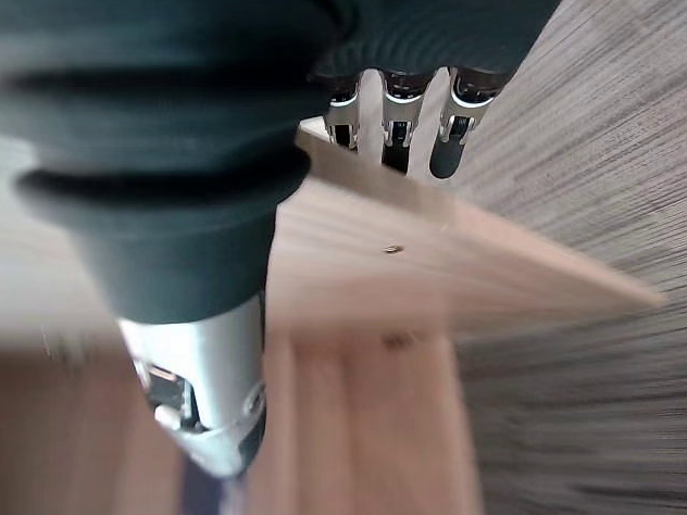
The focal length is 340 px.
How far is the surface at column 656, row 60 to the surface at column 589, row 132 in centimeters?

Approximately 11.2 cm.

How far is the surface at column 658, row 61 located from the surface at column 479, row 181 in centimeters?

Approximately 28.2 cm.

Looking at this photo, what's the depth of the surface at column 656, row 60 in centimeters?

Approximately 49.6 cm.

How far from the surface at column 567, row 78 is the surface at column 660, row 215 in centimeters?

Approximately 25.5 cm.

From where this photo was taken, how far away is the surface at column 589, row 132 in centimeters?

Approximately 55.3 cm.

